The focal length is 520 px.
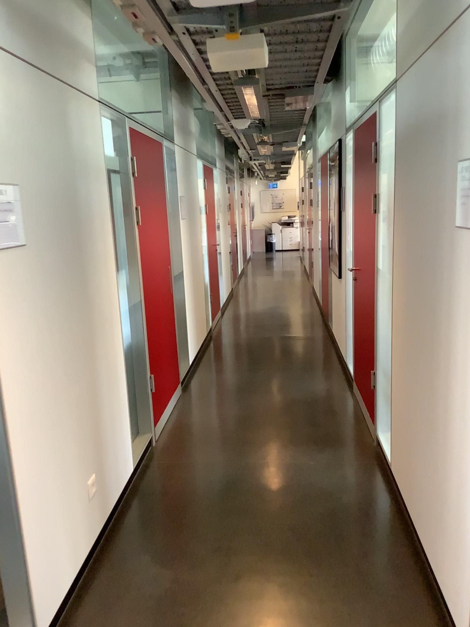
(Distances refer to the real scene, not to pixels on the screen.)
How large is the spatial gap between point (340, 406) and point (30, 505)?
2.74m

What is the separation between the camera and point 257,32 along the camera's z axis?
211cm

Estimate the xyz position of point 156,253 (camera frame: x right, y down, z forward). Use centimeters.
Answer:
(-60, -45, 394)

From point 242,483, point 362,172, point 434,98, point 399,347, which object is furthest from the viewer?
point 362,172

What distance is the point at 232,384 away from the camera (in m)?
4.74

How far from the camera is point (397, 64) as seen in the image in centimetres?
241

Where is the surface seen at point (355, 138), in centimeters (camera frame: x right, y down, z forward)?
(85, -124, 369)

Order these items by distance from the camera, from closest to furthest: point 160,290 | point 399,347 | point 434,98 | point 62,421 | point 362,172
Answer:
point 434,98, point 62,421, point 399,347, point 362,172, point 160,290

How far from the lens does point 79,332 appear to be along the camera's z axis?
235cm

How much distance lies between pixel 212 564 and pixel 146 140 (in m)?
2.76

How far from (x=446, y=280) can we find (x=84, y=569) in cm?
199

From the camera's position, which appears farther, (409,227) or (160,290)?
(160,290)

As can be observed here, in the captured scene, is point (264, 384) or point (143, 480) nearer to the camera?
point (143, 480)

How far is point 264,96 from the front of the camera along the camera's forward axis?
11.8 feet

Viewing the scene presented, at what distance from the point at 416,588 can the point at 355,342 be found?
2.29 m

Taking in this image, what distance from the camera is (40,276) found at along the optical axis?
1.96m

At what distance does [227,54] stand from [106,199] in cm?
102

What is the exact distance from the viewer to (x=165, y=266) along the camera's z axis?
420 cm

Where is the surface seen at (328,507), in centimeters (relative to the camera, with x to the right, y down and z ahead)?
(49, 103, 279)

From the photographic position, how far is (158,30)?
217 cm

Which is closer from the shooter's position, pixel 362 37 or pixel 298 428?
pixel 298 428

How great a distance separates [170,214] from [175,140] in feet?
2.45

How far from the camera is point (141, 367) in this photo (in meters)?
3.42
